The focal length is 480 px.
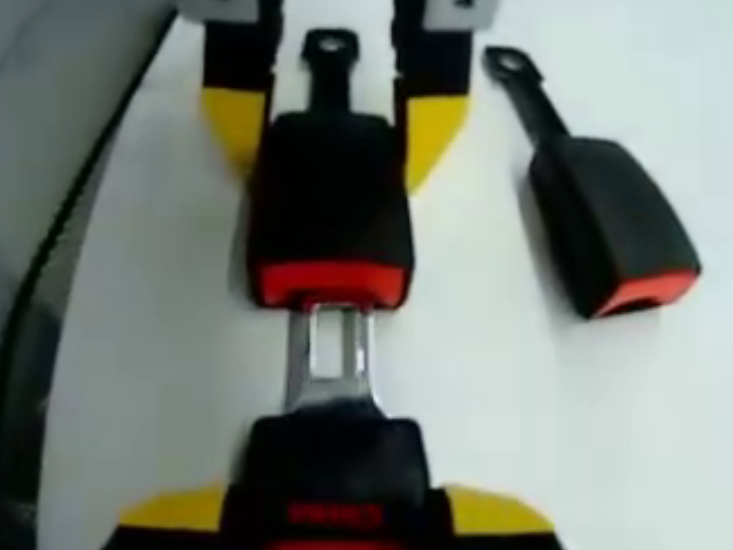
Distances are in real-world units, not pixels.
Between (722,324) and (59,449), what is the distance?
269 millimetres

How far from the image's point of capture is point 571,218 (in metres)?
0.164

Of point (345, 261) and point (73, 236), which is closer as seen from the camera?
point (345, 261)

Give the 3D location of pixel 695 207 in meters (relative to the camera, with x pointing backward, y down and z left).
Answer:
(-0.203, -0.035, -0.171)

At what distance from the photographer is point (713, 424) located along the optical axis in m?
0.151

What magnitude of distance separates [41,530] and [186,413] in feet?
0.220

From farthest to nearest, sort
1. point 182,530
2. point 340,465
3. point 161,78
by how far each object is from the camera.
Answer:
point 161,78
point 340,465
point 182,530

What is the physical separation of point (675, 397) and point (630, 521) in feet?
0.172

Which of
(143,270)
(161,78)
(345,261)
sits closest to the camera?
(345,261)

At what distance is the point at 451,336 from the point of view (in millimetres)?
160

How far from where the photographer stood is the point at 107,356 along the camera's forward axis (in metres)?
0.143

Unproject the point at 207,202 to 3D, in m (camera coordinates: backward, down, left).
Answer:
(-0.176, -0.028, 0.061)

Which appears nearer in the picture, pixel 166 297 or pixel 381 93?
pixel 166 297

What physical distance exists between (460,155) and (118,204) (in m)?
0.144

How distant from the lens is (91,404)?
13.5cm

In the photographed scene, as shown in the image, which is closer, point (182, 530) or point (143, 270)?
point (182, 530)

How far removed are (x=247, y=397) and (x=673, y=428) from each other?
0.515ft

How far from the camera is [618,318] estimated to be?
16.9 centimetres

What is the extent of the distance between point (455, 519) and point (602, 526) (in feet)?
0.266

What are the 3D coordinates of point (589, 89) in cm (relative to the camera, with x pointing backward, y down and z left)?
(-23.6, -10.4, -12.8)

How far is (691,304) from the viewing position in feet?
0.577

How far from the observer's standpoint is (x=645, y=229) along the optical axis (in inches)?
6.10

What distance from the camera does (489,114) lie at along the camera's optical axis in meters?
0.214
